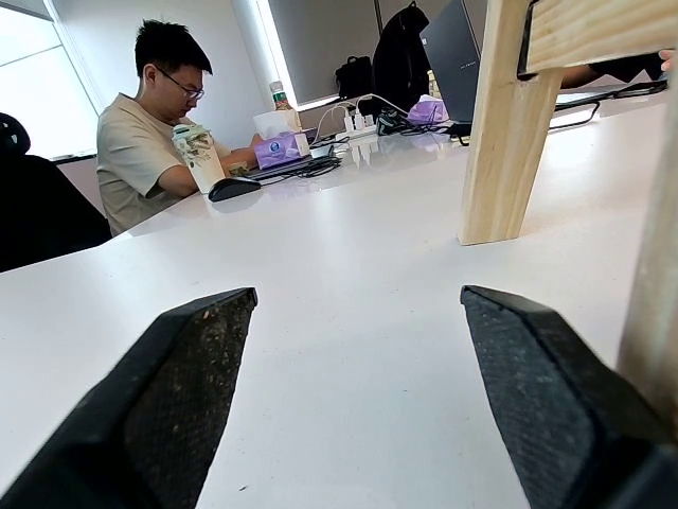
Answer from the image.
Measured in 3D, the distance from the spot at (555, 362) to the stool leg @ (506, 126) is 149 mm.
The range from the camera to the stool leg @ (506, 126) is 166 mm.
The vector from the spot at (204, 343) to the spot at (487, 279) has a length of 160 mm.
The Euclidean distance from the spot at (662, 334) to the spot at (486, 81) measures 143 mm.
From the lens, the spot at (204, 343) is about 72 mm away.
